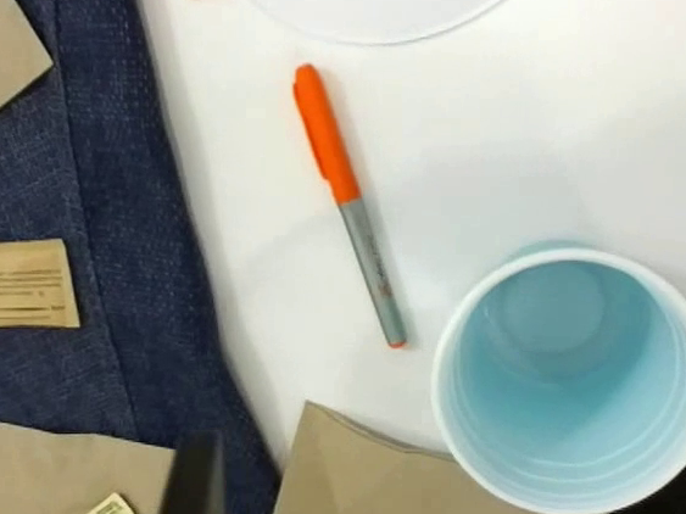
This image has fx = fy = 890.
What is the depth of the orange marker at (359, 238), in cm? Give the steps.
Real size ≈ 13.7 cm
Edges: (300, 67), (397, 347)
Size in the image = √((397 - 300)² + (347 - 67)²) = 296 px
Depth = focal length · real size / size in the image = 890 · 13.7 / 296 = 41.2 cm
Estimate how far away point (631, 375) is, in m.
0.378
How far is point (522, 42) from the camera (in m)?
0.386
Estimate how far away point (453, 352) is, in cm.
33.6
